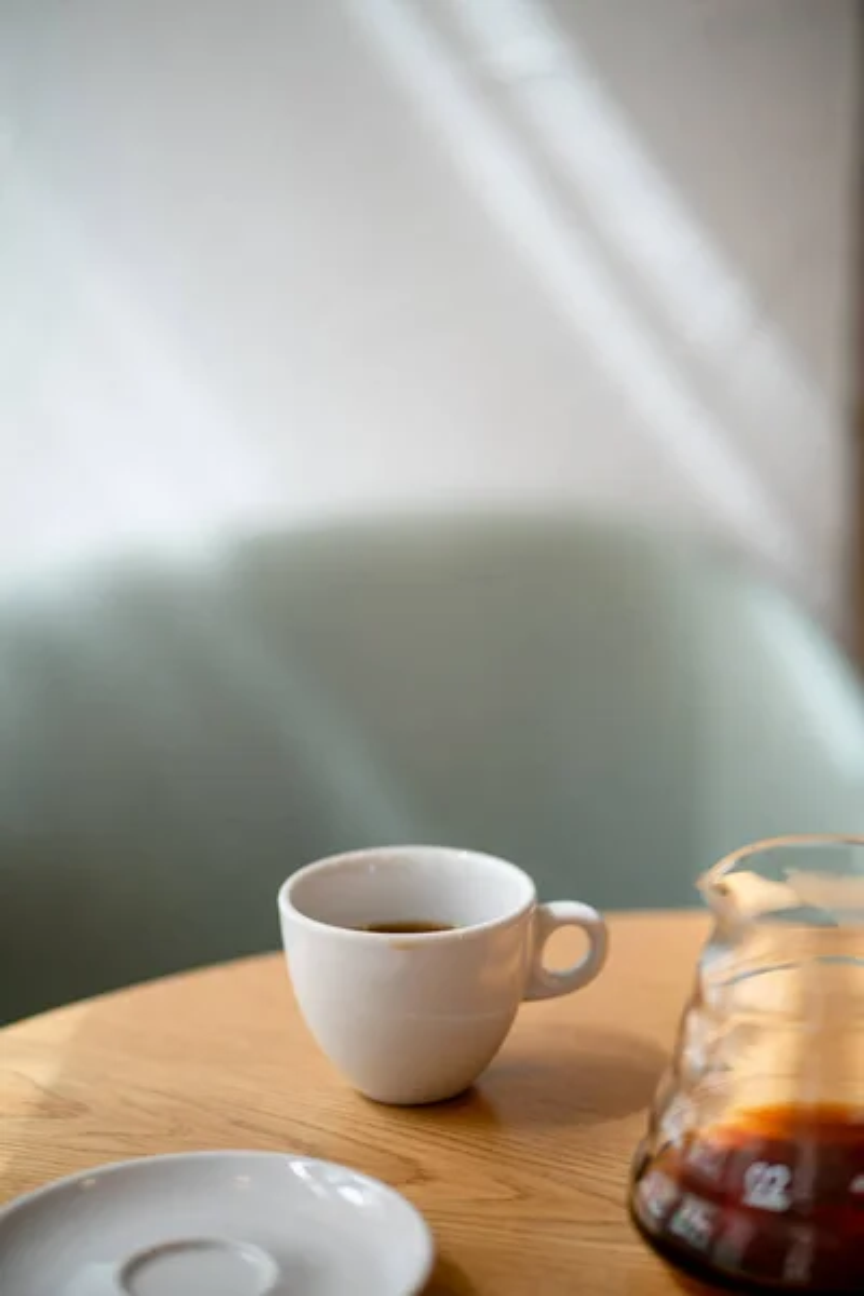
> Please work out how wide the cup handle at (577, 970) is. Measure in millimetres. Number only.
25
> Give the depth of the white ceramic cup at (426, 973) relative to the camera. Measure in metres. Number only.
0.694
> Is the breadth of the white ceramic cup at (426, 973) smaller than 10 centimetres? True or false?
True.
